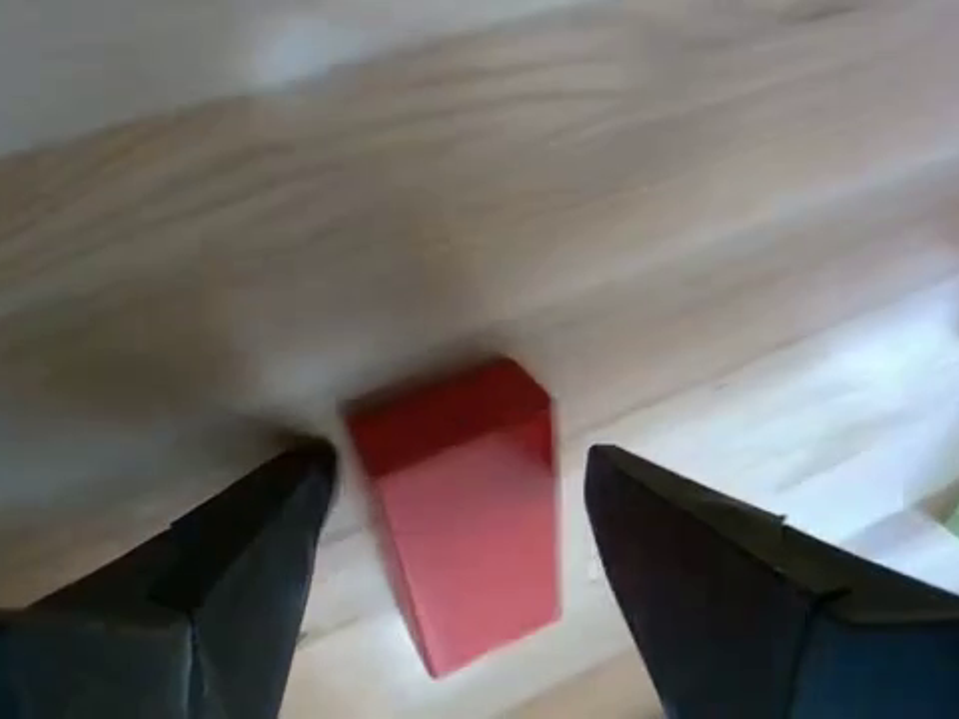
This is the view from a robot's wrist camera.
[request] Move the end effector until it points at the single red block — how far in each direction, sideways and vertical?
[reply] 0.0 cm to the left, then 0.4 cm down
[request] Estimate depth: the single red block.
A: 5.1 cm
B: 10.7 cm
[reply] B: 10.7 cm
